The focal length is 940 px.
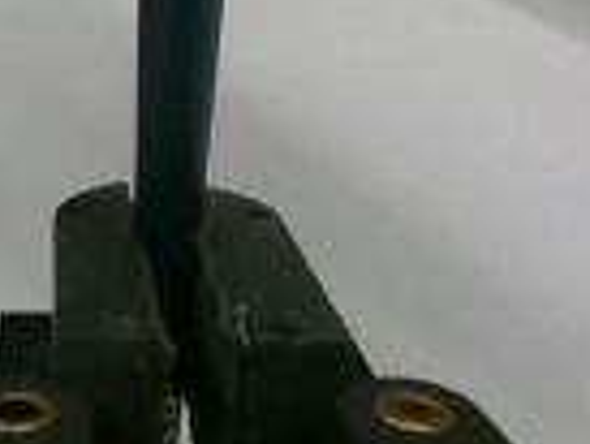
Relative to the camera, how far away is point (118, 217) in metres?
0.100

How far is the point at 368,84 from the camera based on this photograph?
0.260 metres

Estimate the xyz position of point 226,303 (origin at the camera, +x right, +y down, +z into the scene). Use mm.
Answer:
(-6, 7, 82)

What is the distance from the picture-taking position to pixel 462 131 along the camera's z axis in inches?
9.61

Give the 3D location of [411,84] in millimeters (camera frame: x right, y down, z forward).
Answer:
(29, -36, 259)

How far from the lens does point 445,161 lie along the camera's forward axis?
9.33 inches

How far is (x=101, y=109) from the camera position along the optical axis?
259mm

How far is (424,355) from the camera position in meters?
0.198

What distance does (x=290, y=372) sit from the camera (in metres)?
0.076

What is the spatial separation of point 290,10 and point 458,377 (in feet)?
0.444

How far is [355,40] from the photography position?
0.274m

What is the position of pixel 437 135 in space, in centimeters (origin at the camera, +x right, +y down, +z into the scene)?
(3.3, -2.1, 24.4)

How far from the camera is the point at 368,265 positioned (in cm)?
21.5
